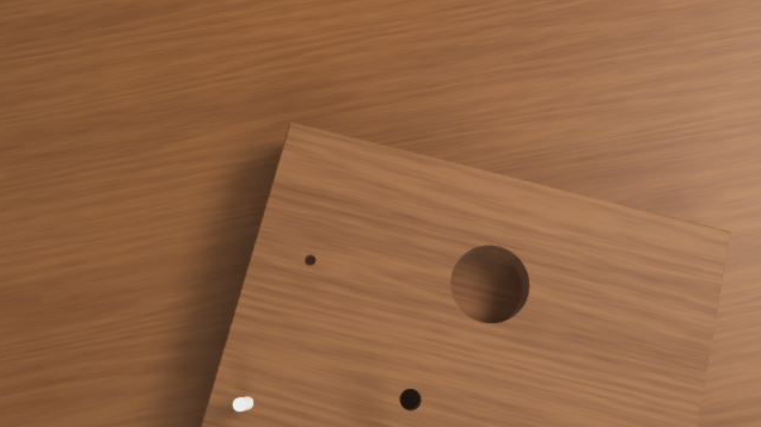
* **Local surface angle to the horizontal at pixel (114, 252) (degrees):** 0°
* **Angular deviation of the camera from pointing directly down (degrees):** 13°
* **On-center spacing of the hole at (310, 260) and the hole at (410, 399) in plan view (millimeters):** 63mm
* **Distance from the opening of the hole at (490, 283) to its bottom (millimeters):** 15mm
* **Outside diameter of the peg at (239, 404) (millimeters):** 5mm
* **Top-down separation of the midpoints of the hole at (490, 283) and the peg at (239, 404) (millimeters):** 99mm
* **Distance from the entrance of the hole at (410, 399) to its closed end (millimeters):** 13mm
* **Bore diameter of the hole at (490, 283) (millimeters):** 30mm
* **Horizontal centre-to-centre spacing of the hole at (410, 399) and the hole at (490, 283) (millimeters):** 52mm
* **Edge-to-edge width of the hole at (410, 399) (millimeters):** 8mm
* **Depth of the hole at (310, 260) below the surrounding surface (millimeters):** 3mm
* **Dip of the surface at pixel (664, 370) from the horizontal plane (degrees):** 0°
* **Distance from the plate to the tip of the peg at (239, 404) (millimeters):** 15mm
